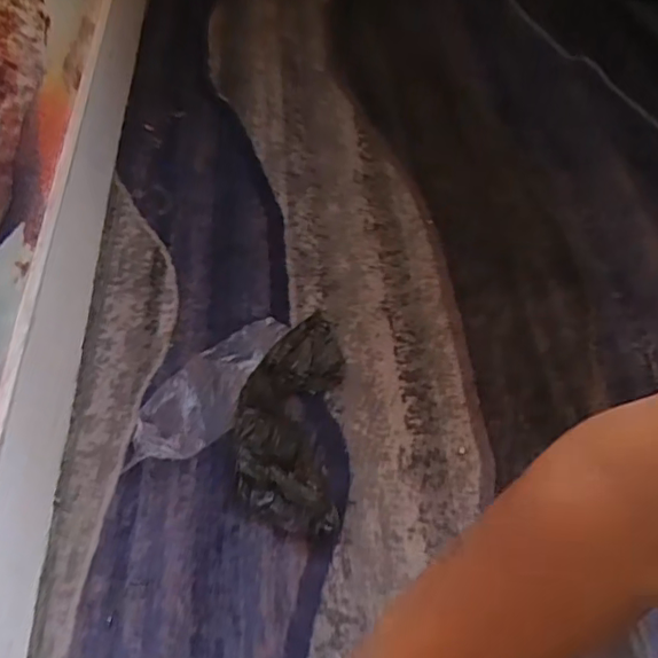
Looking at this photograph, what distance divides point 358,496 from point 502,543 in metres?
0.269

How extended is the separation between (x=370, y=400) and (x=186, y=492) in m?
0.177

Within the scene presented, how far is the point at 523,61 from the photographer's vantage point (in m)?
0.782

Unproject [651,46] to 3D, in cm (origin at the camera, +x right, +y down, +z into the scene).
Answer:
(41.5, -36.3, 82.4)

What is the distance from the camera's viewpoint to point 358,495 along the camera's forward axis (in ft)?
1.712

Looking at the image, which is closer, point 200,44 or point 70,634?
point 70,634

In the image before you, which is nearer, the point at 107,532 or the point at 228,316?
the point at 107,532

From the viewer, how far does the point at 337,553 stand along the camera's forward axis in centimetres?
50.0

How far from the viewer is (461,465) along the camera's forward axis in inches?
21.15

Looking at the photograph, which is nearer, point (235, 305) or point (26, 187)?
point (26, 187)

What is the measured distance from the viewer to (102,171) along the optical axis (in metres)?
0.764

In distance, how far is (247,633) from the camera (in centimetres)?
46.7

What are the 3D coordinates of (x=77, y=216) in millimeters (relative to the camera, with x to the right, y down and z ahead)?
(-297, -133, 756)

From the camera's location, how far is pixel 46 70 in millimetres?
600

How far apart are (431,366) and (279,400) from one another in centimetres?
14.3

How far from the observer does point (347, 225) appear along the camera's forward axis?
691 millimetres

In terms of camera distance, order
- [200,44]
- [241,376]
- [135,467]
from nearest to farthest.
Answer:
1. [135,467]
2. [241,376]
3. [200,44]

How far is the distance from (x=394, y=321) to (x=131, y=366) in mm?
252

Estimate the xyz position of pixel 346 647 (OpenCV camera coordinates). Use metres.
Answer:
(0.013, 0.229, 0.462)

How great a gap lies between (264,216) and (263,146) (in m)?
0.115

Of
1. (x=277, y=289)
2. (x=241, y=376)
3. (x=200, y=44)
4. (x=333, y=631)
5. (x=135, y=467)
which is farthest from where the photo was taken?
(x=200, y=44)

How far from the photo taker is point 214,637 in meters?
0.466

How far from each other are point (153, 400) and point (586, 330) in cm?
40.0
